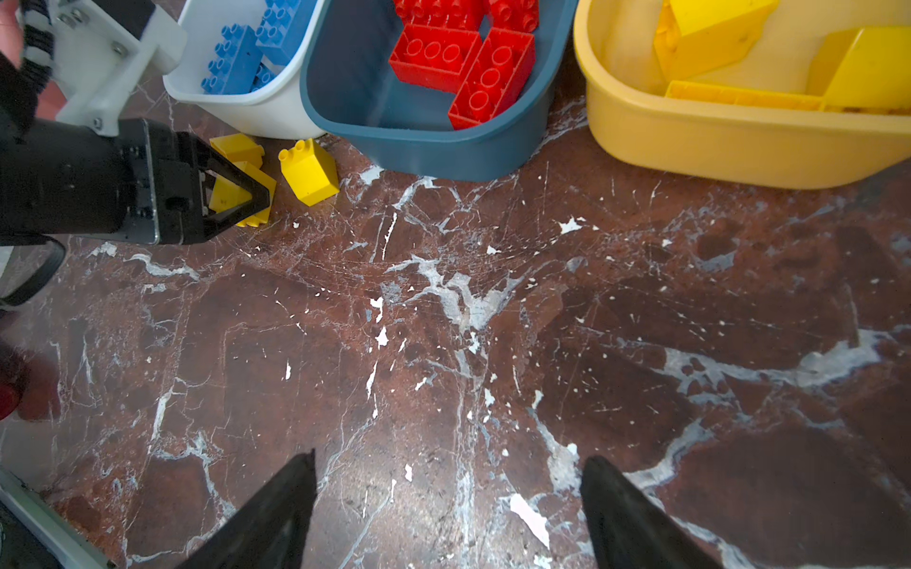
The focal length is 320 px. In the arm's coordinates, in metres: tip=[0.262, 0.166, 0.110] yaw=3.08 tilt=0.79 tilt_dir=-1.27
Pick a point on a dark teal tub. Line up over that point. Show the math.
Dark teal tub: pixel (362, 105)
Spot straight below the gripper: (504, 424)
Offset right in the picture ≈ -0.097 m
Offset up in the picture ≈ 0.214 m
Picture right, in the arm's axes = (cos(yaw), sin(yaw)) = (cos(3.08), sin(3.08)) = (-0.998, 0.062)
Picture up, in the arm's axes = (-sin(yaw), cos(yaw)) = (-0.062, -0.998)
Move = offset right × picture right + offset up × picture up = -0.097 × (-0.998, 0.062) + 0.214 × (-0.062, -0.998) = (0.084, -0.220) m
Target = tip + move = (0.262, 0.166) + (0.084, -0.220) = (0.346, -0.054) m
Length of the move = √(0.084² + (-0.220)²) = 0.235 m
Already lined up (within 0.02 m)? 0.235 ≥ 0.02, so no
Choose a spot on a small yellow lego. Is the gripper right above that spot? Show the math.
Small yellow lego: pixel (308, 164)
Spot straight below the gripper: (504, 424)
Offset right in the picture ≈ -0.139 m
Offset up in the picture ≈ 0.172 m
Picture right, in the arm's axes = (cos(yaw), sin(yaw)) = (cos(3.08), sin(3.08)) = (-0.998, 0.062)
Picture up, in the arm's axes = (-sin(yaw), cos(yaw)) = (-0.062, -0.998)
Move = offset right × picture right + offset up × picture up = -0.139 × (-0.998, 0.062) + 0.172 × (-0.062, -0.998) = (0.128, -0.180) m
Target = tip + move = (0.262, 0.166) + (0.128, -0.180) = (0.390, -0.014) m
Length of the move = √(0.128² + (-0.180)²) = 0.221 m
Lined up (within 0.02 m)? 0.221 ≥ 0.02, so no
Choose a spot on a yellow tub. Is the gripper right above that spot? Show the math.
Yellow tub: pixel (751, 145)
Spot straight below the gripper: (504, 424)
Offset right in the picture ≈ 0.118 m
Offset up in the picture ≈ 0.115 m
Picture right, in the arm's axes = (cos(yaw), sin(yaw)) = (cos(3.08), sin(3.08)) = (-0.998, 0.062)
Picture up, in the arm's axes = (-sin(yaw), cos(yaw)) = (-0.062, -0.998)
Move = offset right × picture right + offset up × picture up = 0.118 × (-0.998, 0.062) + 0.115 × (-0.062, -0.998) = (-0.125, -0.107) m
Target = tip + move = (0.262, 0.166) + (-0.125, -0.107) = (0.137, 0.059) m
Length of the move = √((-0.125)² + (-0.107)²) = 0.165 m
Lined up (within 0.02 m)? 0.165 ≥ 0.02, so no
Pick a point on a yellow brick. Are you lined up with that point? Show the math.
Yellow brick: pixel (229, 194)
Spot straight below the gripper: (504, 424)
Offset right in the picture ≈ -0.216 m
Offset up in the picture ≈ 0.160 m
Picture right, in the arm's axes = (cos(yaw), sin(yaw)) = (cos(3.08), sin(3.08)) = (-0.998, 0.062)
Picture up, in the arm's axes = (-sin(yaw), cos(yaw)) = (-0.062, -0.998)
Move = offset right × picture right + offset up × picture up = -0.216 × (-0.998, 0.062) + 0.160 × (-0.062, -0.998) = (0.206, -0.173) m
Target = tip + move = (0.262, 0.166) + (0.206, -0.173) = (0.468, -0.007) m
Length of the move = √(0.206² + (-0.173)²) = 0.269 m
Lined up (within 0.02 m)? 0.269 ≥ 0.02, so no
